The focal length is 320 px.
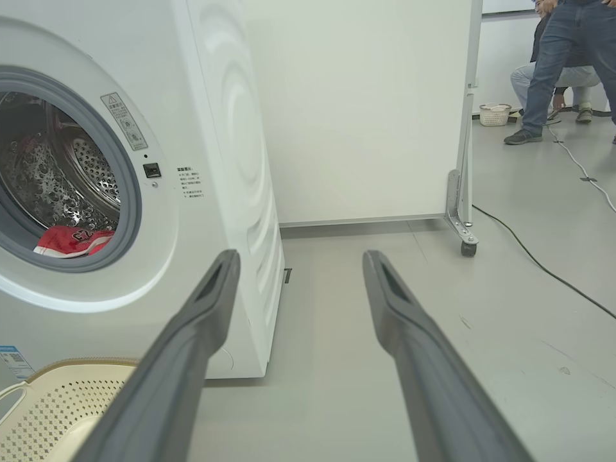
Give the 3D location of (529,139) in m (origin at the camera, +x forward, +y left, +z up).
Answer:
(2.216, -1.471, 0.607)

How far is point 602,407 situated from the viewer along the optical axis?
555 millimetres

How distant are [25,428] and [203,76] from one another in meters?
0.66

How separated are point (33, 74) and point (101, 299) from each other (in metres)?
0.37

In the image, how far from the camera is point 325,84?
950mm

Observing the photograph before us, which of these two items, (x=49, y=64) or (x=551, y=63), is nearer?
(x=49, y=64)

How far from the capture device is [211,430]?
22.12 inches

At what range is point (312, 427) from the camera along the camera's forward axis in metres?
0.56

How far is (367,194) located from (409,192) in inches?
5.57

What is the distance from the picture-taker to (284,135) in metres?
1.02

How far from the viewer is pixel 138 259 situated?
522mm

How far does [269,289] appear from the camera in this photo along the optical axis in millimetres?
738

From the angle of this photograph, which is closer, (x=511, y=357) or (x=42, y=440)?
(x=42, y=440)

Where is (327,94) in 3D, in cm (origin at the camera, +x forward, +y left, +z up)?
(96.3, -5.4, 39.8)

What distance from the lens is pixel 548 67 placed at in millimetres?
1998

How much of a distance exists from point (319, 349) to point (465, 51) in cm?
87.1

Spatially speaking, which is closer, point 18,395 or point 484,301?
point 18,395
